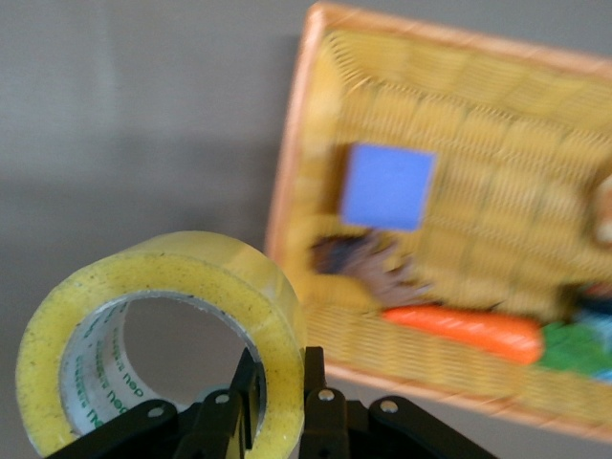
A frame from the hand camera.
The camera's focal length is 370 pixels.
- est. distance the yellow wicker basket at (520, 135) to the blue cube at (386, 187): 144 mm
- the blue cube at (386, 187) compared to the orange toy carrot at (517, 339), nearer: the blue cube
